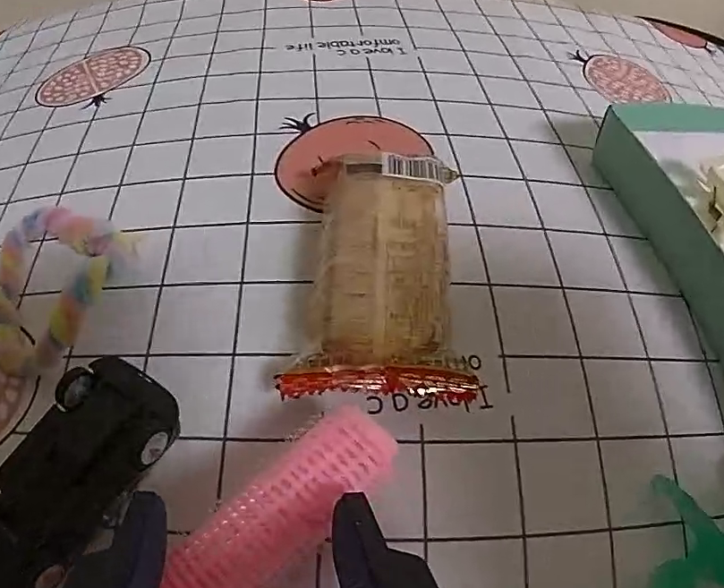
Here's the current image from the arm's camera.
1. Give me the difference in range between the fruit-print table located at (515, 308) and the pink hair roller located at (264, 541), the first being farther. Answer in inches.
3.0
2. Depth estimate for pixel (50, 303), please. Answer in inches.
7.2
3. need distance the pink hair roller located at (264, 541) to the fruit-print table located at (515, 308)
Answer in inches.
4.7
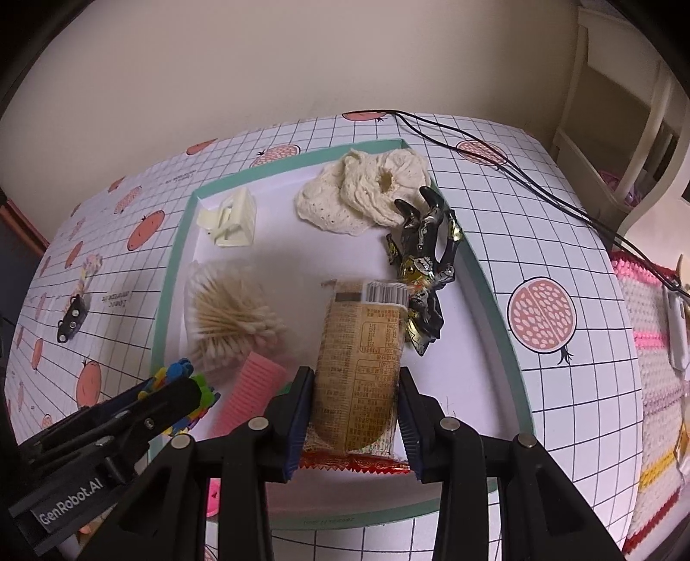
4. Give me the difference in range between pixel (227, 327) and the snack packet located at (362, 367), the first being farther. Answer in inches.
1.9
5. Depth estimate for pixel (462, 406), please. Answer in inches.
5.6
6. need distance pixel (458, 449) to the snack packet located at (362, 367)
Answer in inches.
2.1
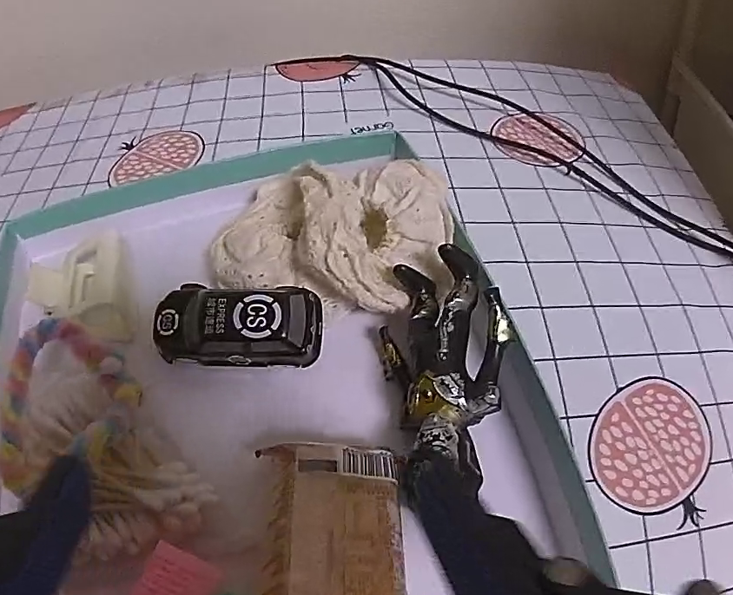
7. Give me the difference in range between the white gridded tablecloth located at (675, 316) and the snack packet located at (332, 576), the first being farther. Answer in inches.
4.6
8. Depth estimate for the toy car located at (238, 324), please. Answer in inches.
8.0
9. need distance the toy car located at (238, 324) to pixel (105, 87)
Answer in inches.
13.6
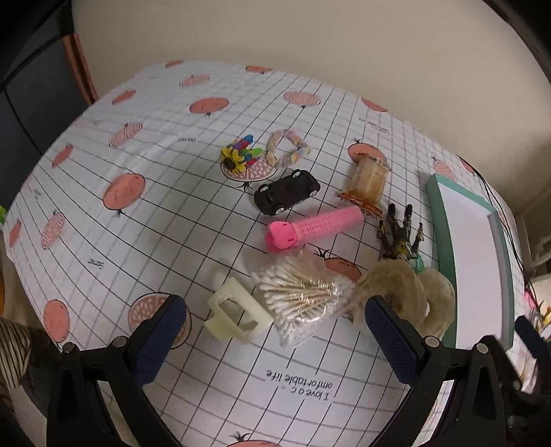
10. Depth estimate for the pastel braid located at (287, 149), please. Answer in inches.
11.7
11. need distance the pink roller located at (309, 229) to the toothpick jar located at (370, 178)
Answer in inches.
4.8
